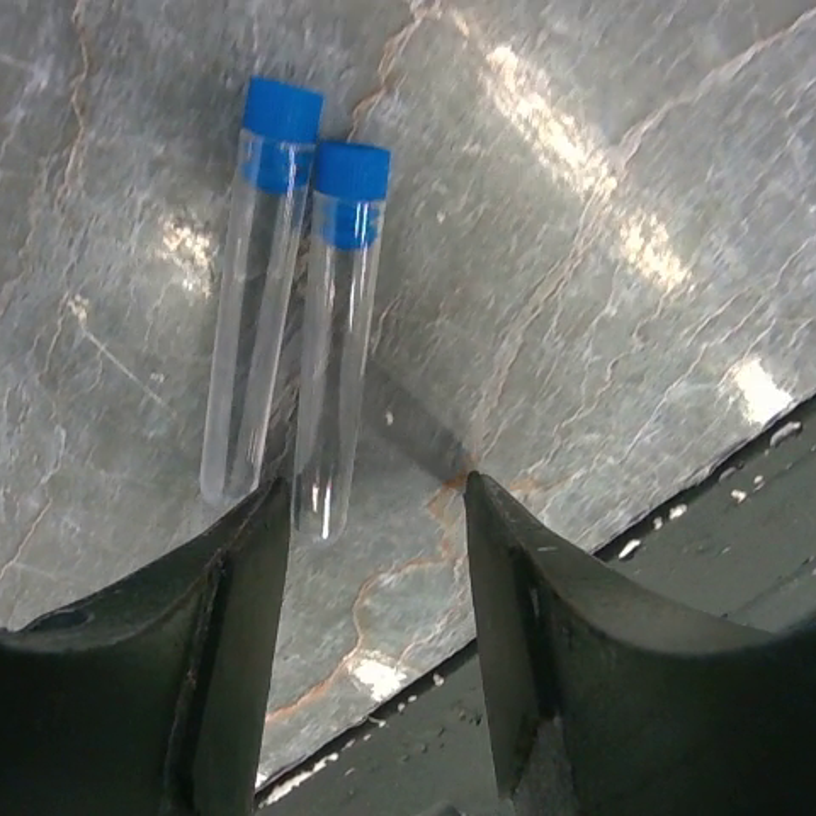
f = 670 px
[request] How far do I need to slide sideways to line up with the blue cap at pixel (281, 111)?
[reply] 1.6 cm to the left
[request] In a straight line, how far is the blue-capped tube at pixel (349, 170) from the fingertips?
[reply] Around 6.9 cm
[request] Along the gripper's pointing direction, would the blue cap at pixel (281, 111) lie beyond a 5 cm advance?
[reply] Nope
